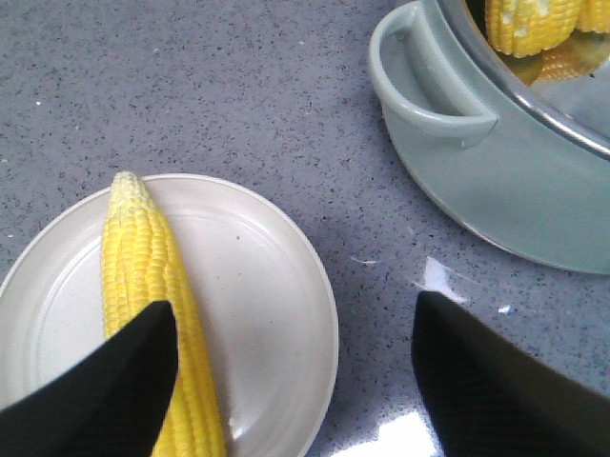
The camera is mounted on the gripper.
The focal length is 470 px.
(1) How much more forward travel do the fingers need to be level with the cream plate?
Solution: 15.1cm ahead.
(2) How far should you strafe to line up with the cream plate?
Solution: 2.0cm to the left.
